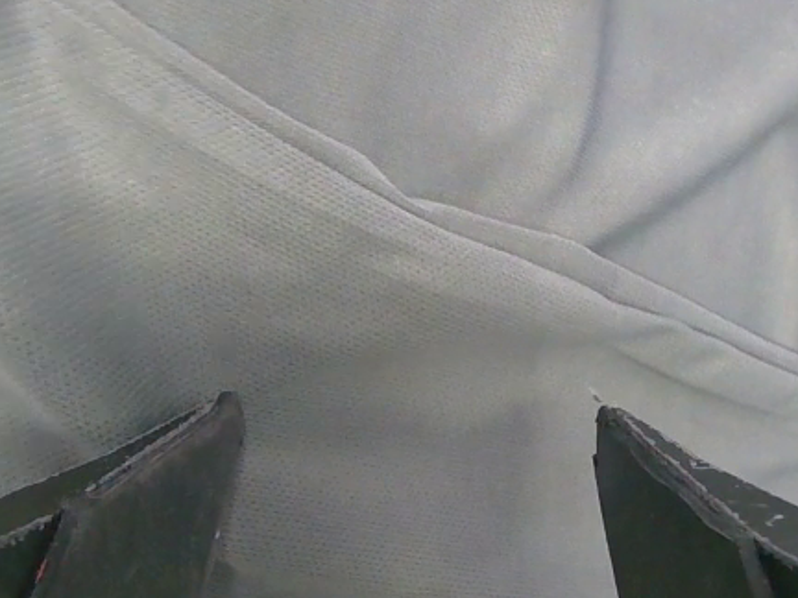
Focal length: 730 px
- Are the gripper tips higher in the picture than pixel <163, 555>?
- Yes.
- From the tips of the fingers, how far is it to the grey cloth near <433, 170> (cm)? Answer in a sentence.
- The gap between the jaw tips and the grey cloth near <433, 170> is about 5.9 cm.
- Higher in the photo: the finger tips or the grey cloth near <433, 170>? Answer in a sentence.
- In the photo, the grey cloth near <433, 170> appears higher than the finger tips.
